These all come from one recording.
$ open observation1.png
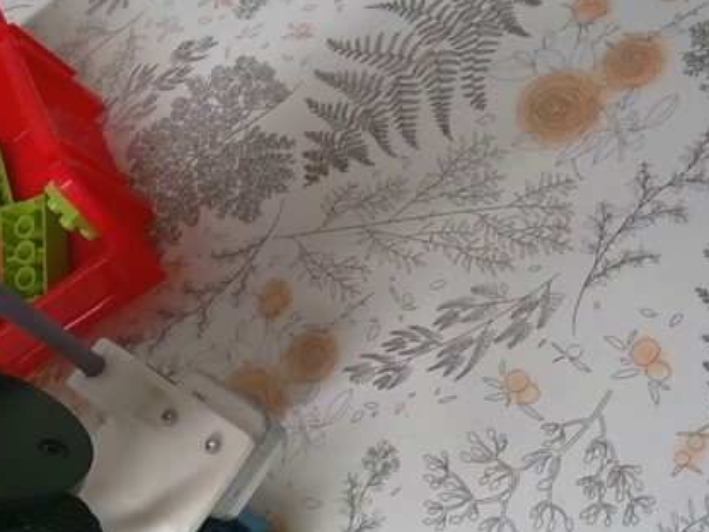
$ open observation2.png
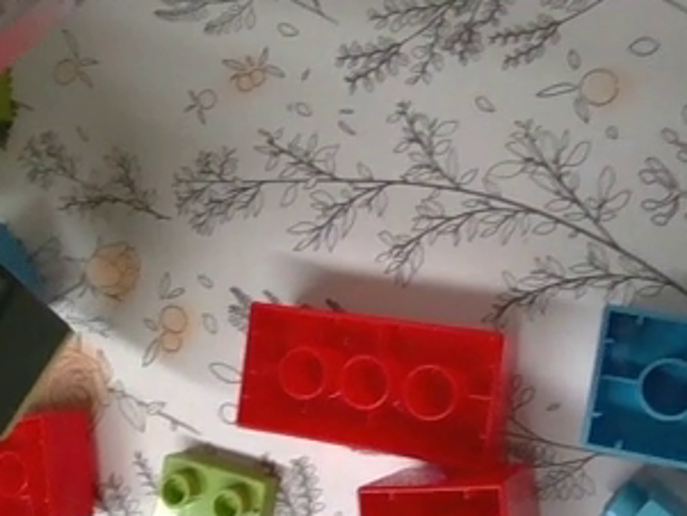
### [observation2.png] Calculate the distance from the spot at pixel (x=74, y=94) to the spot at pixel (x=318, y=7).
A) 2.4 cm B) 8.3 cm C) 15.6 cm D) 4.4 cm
B)

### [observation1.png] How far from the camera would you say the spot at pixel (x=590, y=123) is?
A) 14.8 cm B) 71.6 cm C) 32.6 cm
C)

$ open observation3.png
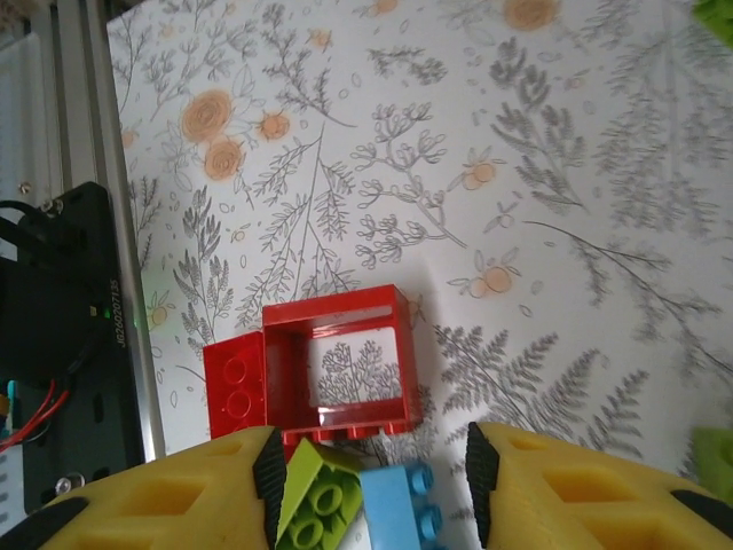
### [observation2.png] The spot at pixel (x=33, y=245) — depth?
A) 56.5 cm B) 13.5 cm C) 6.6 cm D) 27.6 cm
D)

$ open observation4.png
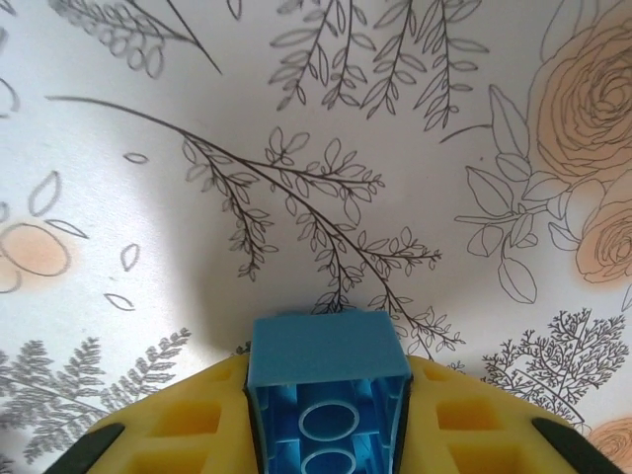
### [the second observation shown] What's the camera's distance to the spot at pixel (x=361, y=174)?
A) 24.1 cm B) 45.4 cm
A)

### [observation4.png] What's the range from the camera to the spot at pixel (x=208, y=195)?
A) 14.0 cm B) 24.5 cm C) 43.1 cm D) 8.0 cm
D)

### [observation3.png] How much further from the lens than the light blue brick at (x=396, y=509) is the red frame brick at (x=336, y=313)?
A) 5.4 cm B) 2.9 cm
B)

